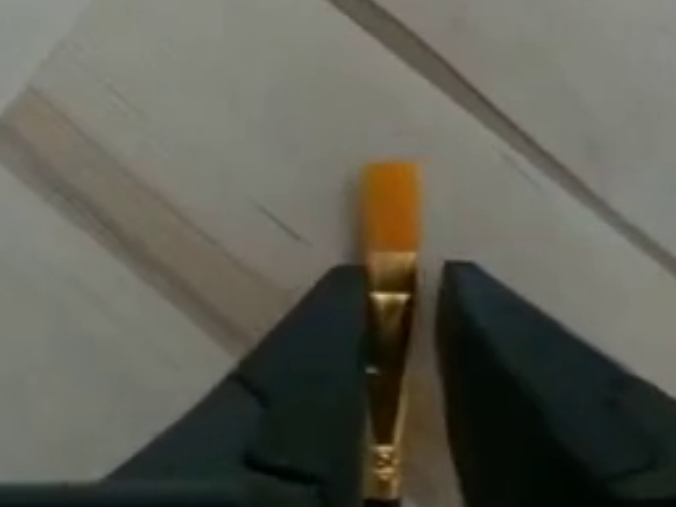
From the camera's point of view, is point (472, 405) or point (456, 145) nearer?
point (472, 405)

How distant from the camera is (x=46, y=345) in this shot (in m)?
0.114

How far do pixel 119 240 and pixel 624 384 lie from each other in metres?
0.067

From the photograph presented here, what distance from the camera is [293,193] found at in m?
0.112

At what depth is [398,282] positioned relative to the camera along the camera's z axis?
111mm

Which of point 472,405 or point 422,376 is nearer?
point 472,405

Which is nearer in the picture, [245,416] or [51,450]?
[245,416]

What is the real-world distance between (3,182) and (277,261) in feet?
0.123

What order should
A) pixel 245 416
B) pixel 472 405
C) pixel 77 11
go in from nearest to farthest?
pixel 245 416
pixel 472 405
pixel 77 11

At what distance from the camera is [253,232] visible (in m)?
0.112

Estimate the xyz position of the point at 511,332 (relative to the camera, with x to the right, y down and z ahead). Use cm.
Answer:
(1.7, 0.8, 8.6)

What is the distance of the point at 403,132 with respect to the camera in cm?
11.1

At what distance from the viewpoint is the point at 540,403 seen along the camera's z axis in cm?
7.1

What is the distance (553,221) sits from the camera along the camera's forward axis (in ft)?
0.366

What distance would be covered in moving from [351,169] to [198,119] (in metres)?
0.021

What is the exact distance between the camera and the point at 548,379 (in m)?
0.075

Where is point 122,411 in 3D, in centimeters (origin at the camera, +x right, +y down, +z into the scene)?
(-2.8, 2.0, 11.5)

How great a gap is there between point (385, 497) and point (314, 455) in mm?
51

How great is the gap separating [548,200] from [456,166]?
0.042 ft

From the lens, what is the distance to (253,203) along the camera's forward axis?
0.367ft

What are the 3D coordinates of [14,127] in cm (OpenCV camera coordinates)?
(-4.3, -1.7, 11.2)

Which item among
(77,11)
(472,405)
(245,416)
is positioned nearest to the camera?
(245,416)

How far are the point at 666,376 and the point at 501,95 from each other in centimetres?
4.2
